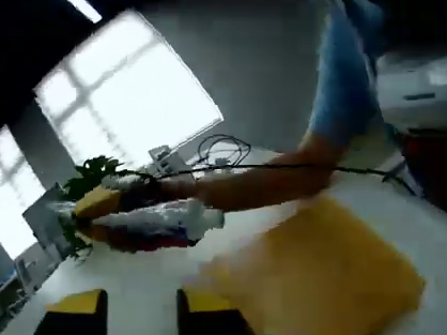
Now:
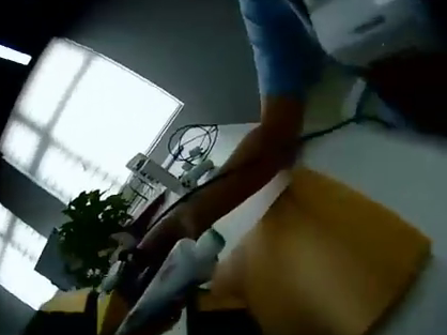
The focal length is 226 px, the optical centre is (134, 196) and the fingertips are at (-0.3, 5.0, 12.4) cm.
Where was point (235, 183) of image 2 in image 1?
[260, 182]
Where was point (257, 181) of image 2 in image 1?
[279, 193]
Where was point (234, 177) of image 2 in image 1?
[263, 173]
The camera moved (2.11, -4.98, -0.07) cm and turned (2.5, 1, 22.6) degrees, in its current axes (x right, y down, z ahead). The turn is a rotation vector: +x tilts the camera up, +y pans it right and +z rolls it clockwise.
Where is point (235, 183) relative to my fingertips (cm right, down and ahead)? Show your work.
Same point in image 1: (260, 182)
Lens distortion: too large to triangulate
Estimated depth ≈ 29.4 cm
Right of the camera ≈ 14.2 cm
Down from the camera ≈ -1.8 cm
From the fingertips = (right, down, depth) − fingertips = (14.2, -1.8, 29.4) − (-0.3, 5.0, 12.4) = (14.5, -6.8, 17.0) cm
Would closing now pinch that exact spot? no
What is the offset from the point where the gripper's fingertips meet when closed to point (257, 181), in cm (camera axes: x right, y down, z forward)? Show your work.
Same point in image 1: (279, 193)
Lens distortion: too large to triangulate
Estimated depth ≈ 29.5 cm
Right of the camera ≈ 18.0 cm
Down from the camera ≈ -2.2 cm
From the fingertips = (right, down, depth) − fingertips = (18.0, -2.2, 29.5) − (-0.3, 5.0, 12.4) = (18.3, -7.2, 17.1) cm
Would closing now pinch that exact spot? no
